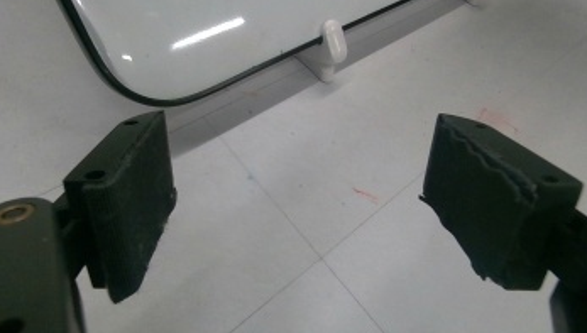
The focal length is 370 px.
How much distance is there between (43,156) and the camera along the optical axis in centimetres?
15.9

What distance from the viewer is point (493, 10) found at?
303mm

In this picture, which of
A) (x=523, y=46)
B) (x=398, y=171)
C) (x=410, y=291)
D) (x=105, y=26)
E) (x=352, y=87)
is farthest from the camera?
(x=523, y=46)

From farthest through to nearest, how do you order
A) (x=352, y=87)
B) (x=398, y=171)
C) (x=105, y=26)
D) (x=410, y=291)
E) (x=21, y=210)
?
1. (x=352, y=87)
2. (x=398, y=171)
3. (x=410, y=291)
4. (x=105, y=26)
5. (x=21, y=210)

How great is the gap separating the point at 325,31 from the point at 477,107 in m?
0.113

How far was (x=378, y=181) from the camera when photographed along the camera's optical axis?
190 mm

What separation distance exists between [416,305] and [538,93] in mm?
187

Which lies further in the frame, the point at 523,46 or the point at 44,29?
the point at 523,46

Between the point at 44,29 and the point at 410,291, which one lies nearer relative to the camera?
the point at 410,291

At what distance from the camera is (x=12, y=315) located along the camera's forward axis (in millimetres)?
49

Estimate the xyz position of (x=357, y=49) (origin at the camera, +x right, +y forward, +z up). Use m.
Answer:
(0.041, 0.242, 0.076)

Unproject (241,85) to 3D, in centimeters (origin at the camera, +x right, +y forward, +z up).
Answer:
(-3.0, 20.5, 4.5)

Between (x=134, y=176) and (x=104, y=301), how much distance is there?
80 millimetres

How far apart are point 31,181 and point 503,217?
0.173 m

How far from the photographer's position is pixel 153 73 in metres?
0.146

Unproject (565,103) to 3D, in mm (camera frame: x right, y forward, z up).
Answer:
(186, 258, 43)

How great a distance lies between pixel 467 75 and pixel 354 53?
8.0 centimetres

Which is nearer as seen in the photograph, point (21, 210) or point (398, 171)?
point (21, 210)

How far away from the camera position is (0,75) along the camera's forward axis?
0.177 m

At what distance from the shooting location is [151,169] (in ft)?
0.300

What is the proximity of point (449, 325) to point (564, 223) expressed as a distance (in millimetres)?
99

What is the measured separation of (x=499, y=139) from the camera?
0.304 feet

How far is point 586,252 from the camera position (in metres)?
0.070
